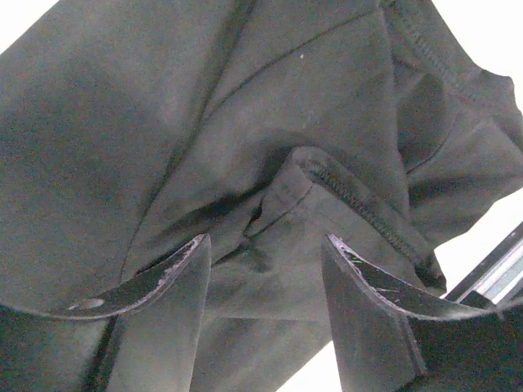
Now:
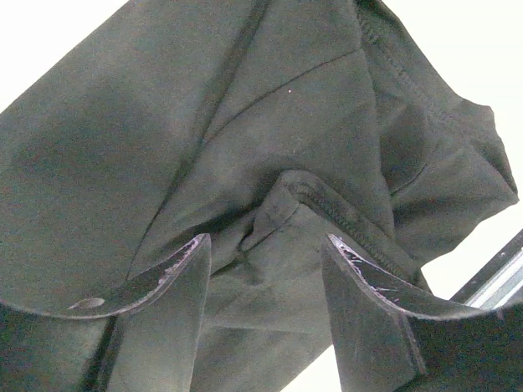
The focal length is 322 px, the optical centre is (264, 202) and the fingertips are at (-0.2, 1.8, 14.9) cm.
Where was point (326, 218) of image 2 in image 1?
[340, 198]
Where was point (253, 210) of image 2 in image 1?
[261, 191]
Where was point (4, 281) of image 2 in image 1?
out of view
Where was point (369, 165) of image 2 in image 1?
[384, 141]
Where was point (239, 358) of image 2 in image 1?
[245, 349]
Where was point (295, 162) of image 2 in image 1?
[306, 138]
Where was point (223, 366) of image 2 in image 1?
[228, 357]
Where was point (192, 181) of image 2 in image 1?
[192, 160]
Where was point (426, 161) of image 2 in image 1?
[444, 137]
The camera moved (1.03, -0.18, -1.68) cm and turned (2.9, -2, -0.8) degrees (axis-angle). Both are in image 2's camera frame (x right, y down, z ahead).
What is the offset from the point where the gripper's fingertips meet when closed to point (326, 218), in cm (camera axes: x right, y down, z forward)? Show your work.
In image 1: (340, 198)
Lens distortion: small
Corrected for the turn = (340, 198) rotated by (-2.9, 2, 0.8) degrees = (352, 215)
Disparity in x = 352 - 326 = 26 px
Pixels from centre = 352 - 264 = 88 px
Depth = (focal length · move right - pixels from centre · move ahead) / disparity = (322 · 1.03 - 88 · (-1.68)) / 26 = (331.66 - (-147.84)) / 26 = 479.5 / 26 = 18.4 cm
Right of the camera = (x - centre x) · depth / focal length = (326 - 264) · 18.4 / 322 = 3.5 cm
Down from the camera = (y - centre y) · depth / focal length = (218 - 202) · 18.4 / 322 = 0.9 cm
Offset = (right, down, depth) - fingertips = (3.5, 0.9, 18.4) - (-0.2, 1.8, 14.9) = (3.7, -0.9, 3.5) cm
If I closed now, would that point be between the fingertips? no
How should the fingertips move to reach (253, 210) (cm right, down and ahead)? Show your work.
In image 1: (261, 191)
Lens distortion: small
Corrected for the turn = (261, 191) rotated by (-2.9, 2, 0.8) degrees = (272, 207)
Disparity in x = 272 - 253 = 19 px
Pixels from centre = 272 - 264 = 8 px
Depth = (focal length · move right - pixels from centre · move ahead) / disparity = (322 · 1.03 - 8 · (-1.68)) / 19 = (331.66 - (-13.44)) / 19 = 345.1 / 19 = 18.2 cm
Right of the camera = (x - centre x) · depth / focal length = (253 - 264) · 18.2 / 322 = -0.6 cm
Down from the camera = (y - centre y) · depth / focal length = (210 - 202) · 18.2 / 322 = 0.5 cm
Offset = (right, down, depth) - fingertips = (-0.6, 0.5, 18.2) - (-0.2, 1.8, 14.9) = (-0.4, -1.3, 3.3) cm
If I closed now, would that point be between the fingertips? no
